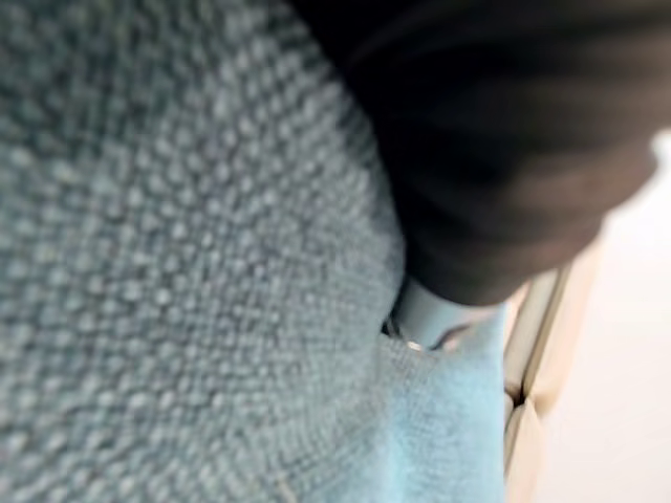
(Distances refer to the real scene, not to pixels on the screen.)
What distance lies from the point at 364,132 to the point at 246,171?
1.00 inches

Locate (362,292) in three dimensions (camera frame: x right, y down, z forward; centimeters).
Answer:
(0.5, 0.6, 8.3)

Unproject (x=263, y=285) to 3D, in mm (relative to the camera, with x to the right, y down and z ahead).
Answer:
(-16, 3, 65)

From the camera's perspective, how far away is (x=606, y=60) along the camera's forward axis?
40 millimetres

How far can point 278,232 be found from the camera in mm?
64

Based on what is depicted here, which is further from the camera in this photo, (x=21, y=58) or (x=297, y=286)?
(x=297, y=286)

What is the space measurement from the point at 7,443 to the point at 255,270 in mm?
41

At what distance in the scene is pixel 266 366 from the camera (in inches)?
2.75

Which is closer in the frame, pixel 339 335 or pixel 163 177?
pixel 163 177

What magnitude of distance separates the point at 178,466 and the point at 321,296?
0.04 m

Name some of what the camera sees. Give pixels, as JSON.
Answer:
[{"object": "knit fabric", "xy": [188, 261]}]

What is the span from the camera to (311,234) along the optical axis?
0.07 meters

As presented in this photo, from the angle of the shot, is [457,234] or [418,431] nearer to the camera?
[457,234]

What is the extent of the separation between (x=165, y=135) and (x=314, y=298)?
0.04 meters

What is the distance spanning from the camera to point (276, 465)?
7.7cm

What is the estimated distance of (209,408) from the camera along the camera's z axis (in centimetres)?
6.3

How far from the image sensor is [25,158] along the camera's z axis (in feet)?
0.14

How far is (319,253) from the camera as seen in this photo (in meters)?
0.07
